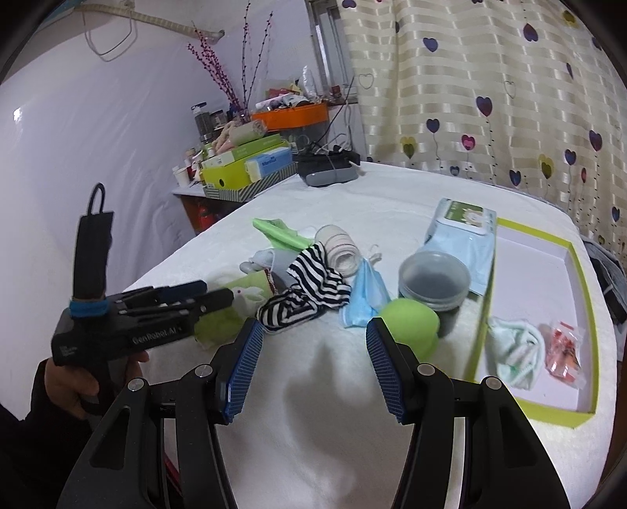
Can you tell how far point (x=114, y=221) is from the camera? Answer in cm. 85.4 cm
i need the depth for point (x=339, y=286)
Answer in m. 0.237 m
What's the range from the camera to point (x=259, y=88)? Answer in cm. 76.0 cm
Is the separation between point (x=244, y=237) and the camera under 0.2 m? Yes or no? no
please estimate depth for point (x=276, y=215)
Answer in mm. 478 mm
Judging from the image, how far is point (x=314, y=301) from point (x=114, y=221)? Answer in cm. 115.1 cm
